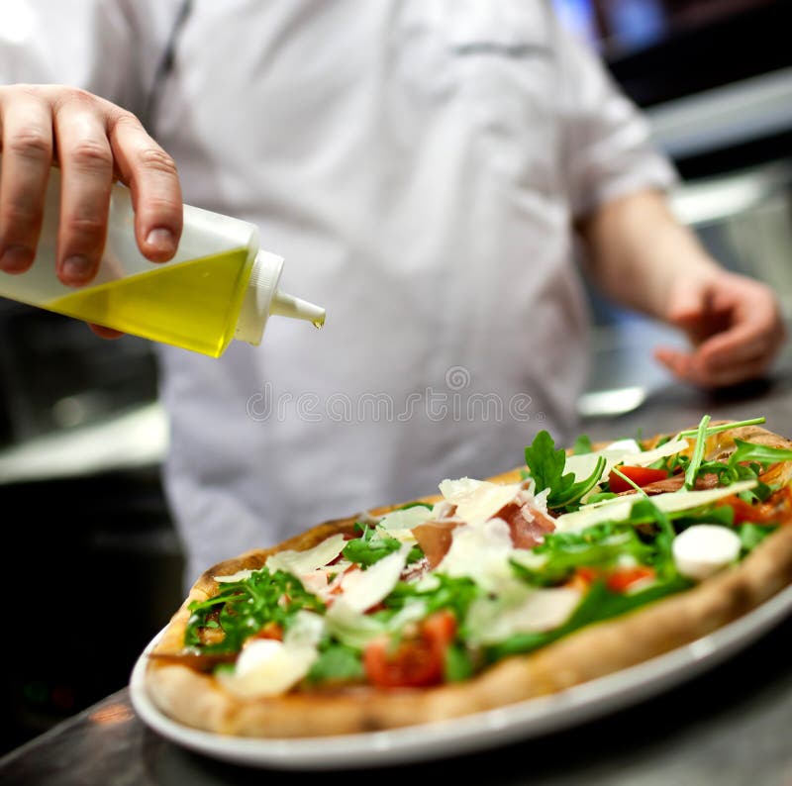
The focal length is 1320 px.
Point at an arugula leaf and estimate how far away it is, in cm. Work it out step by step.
Location: (586, 616)
Edge pixels: (485, 655), (683, 578)
Apparent size = √((683 − 485)² + (655 − 578)²) = 212 px
Physical size ≈ 7.0 cm
Depth = focal length × physical size ÷ apparent size = 1320 × 7.0 ÷ 212 = 43.6 cm
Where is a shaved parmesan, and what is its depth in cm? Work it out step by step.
Location: (658, 500)
Edge pixels: (555, 522), (755, 484)
Apparent size = √((755 − 555)² + (522 − 484)²) = 204 px
Physical size ≈ 7.8 cm
Depth = focal length × physical size ÷ apparent size = 1320 × 7.8 ÷ 204 = 50.5 cm
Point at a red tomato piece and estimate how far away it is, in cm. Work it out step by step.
Location: (411, 655)
Edge pixels: (368, 679), (455, 630)
Apparent size = √((455 − 368)² + (679 − 630)²) = 100 px
Physical size ≈ 3.4 cm
Depth = focal length × physical size ÷ apparent size = 1320 × 3.4 ÷ 100 = 44.9 cm
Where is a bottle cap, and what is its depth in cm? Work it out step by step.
Location: (270, 301)
Edge pixels: (257, 344), (276, 254)
Apparent size = √((276 − 257)² + (344 − 254)²) = 92 px
Physical size ≈ 3.9 cm
Depth = focal length × physical size ÷ apparent size = 1320 × 3.9 ÷ 92 = 56.0 cm
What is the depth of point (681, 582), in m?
0.446
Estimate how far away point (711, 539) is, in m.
0.459
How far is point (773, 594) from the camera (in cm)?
44.2
